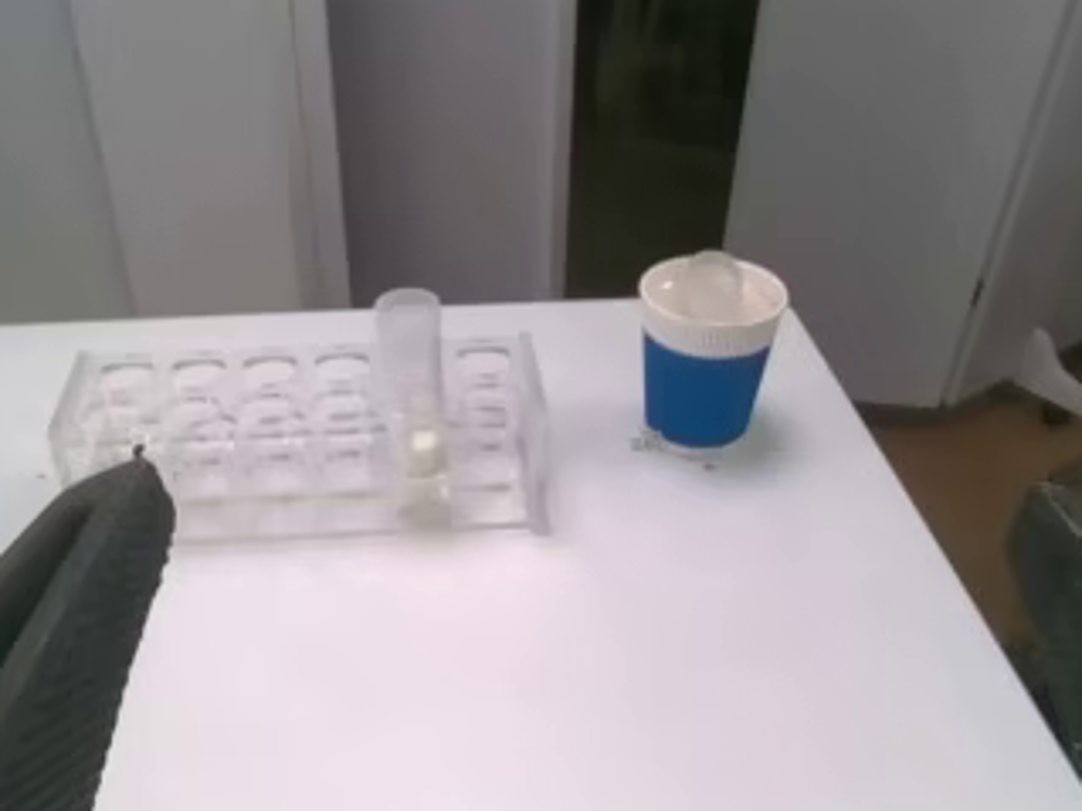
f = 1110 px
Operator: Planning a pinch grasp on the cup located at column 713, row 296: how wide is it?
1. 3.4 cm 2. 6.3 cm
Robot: 2. 6.3 cm
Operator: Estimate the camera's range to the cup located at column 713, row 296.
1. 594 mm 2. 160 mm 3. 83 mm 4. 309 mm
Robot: 1. 594 mm
